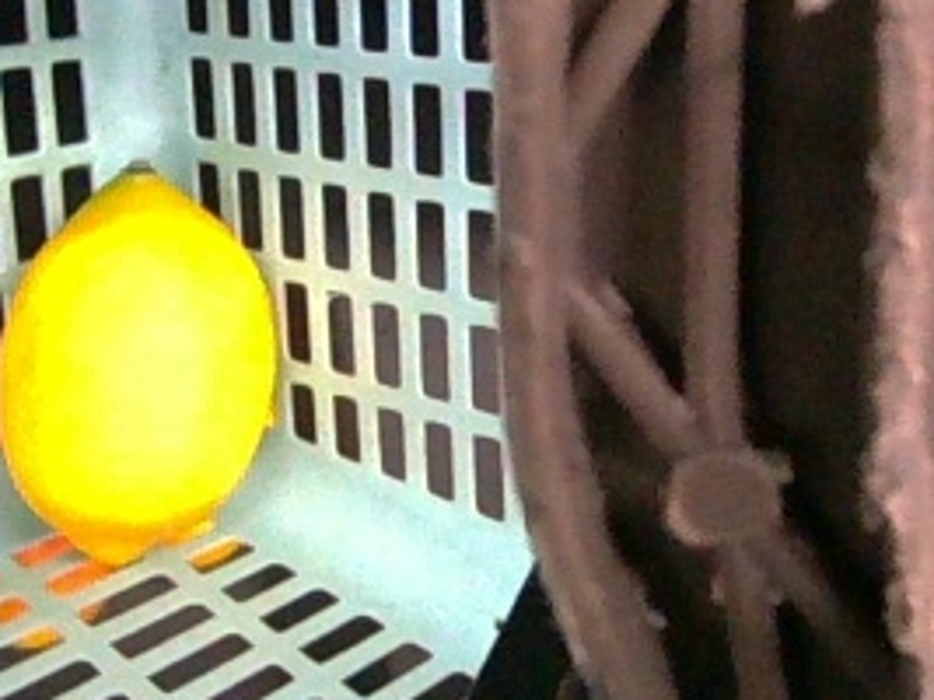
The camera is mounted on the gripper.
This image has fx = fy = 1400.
The yellow lemon width? Give it in cm. Roughly is fine. Answer: 7 cm
